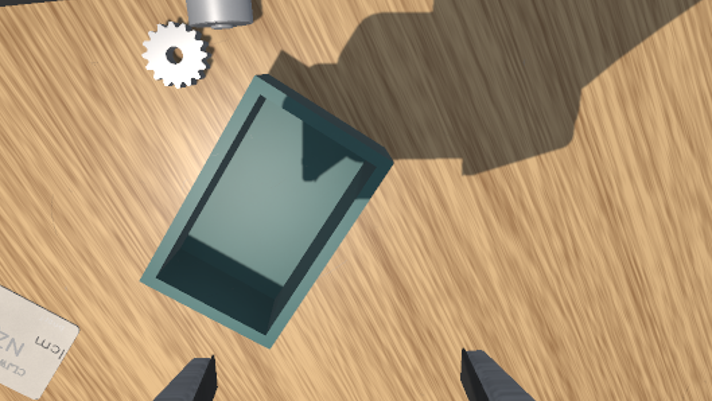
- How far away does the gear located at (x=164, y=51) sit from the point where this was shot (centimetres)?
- 19.9 centimeters
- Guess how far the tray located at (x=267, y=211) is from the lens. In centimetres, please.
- 22.7 centimeters
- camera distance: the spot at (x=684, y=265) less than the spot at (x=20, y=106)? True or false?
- False
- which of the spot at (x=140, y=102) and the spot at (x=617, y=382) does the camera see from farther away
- The spot at (x=617, y=382)
